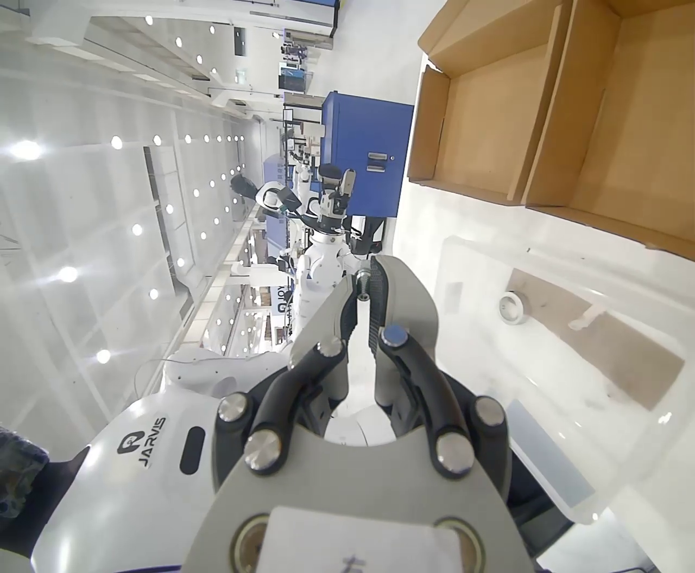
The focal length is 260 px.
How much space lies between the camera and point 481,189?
0.45 meters

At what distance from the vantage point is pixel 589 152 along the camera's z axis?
0.28 metres

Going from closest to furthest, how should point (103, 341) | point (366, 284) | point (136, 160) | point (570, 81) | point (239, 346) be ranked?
point (366, 284)
point (570, 81)
point (103, 341)
point (136, 160)
point (239, 346)

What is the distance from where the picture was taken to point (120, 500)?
0.26 m

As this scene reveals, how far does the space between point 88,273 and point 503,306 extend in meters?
4.69

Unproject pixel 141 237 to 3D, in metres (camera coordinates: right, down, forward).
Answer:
(-3.559, -0.543, 4.096)

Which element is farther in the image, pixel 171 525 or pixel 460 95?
pixel 460 95

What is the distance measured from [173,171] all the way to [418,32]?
4.82 meters

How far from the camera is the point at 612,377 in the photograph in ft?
0.87

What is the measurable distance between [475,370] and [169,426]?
0.49 metres

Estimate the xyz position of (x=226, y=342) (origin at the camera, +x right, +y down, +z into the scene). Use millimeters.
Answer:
(-2777, 1527, 5465)

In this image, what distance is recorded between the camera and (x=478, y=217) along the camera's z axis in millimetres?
465

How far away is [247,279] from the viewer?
5635mm

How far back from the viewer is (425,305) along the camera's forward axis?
105mm

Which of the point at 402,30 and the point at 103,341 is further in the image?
the point at 103,341

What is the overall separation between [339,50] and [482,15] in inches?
216.20

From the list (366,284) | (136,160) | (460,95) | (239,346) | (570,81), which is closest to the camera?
(366,284)

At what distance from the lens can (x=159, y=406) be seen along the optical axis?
37.3cm

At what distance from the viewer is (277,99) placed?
6.03 metres

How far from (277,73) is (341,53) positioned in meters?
2.50

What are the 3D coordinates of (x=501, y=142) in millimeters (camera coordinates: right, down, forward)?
(230, -203, 409)

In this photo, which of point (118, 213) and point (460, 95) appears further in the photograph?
point (118, 213)

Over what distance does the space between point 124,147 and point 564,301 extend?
17.924 ft
